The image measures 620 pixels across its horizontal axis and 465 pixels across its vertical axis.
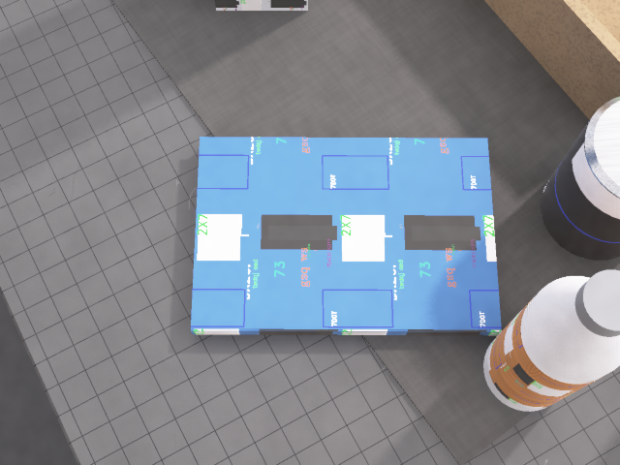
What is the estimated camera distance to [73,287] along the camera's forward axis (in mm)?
600

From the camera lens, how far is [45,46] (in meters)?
0.663

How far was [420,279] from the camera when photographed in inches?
23.15

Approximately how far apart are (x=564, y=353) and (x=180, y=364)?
25.6 centimetres

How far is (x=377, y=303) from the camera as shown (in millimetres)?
582

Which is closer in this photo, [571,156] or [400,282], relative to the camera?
[571,156]

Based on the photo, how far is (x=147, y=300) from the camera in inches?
23.53

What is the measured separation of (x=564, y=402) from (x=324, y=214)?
0.202 meters

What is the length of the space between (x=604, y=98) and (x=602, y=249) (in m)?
0.109

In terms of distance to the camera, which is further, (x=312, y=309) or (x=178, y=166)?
(x=178, y=166)

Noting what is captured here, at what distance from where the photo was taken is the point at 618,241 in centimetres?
56.5

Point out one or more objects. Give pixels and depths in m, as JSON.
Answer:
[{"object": "bottle", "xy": [557, 342], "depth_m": 0.448}]

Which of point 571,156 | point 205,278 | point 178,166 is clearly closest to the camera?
point 571,156

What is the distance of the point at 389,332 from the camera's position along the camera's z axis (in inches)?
22.88

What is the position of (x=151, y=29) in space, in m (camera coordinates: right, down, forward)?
(-0.120, -0.154, 0.665)

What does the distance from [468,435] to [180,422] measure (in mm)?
187

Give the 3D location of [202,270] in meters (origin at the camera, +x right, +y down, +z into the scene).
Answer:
(-0.072, 0.026, 0.589)

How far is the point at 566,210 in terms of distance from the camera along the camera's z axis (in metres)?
0.569
